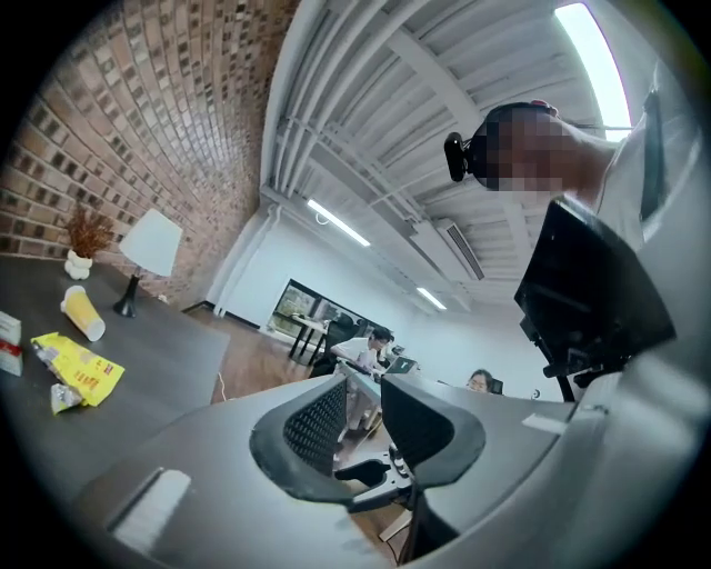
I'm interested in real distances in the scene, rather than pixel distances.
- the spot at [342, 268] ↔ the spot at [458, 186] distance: 3.05 m
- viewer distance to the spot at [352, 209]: 2.94 m
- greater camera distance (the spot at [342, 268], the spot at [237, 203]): the spot at [342, 268]
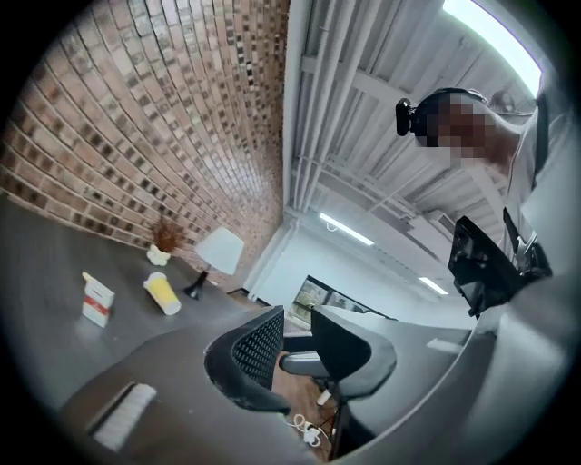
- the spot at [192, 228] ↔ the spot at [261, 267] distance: 2.88 m
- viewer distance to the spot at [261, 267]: 3.68 m
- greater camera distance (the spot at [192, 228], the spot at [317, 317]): the spot at [192, 228]
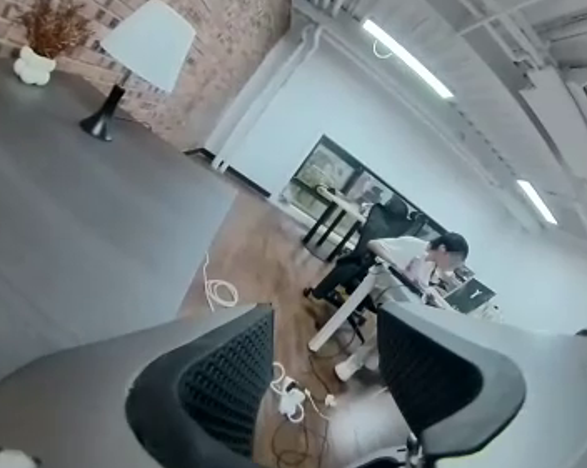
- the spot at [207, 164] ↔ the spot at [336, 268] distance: 2.50 m
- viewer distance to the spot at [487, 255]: 4.30 m
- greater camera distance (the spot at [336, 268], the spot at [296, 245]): the spot at [296, 245]
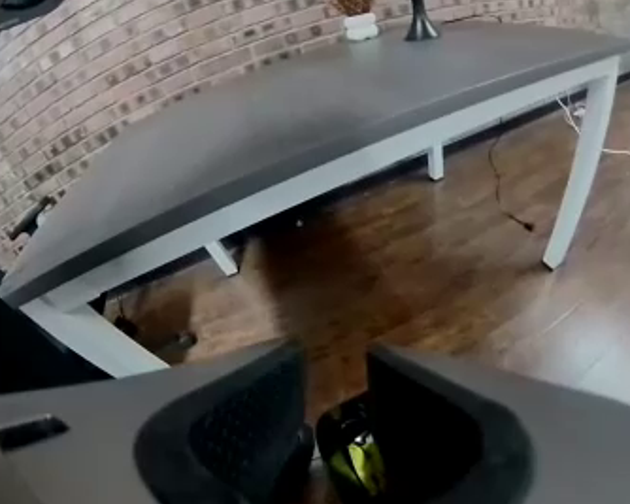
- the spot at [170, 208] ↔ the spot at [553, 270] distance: 1.13 m
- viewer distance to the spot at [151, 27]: 0.73 m
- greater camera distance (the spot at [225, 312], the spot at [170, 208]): the spot at [225, 312]
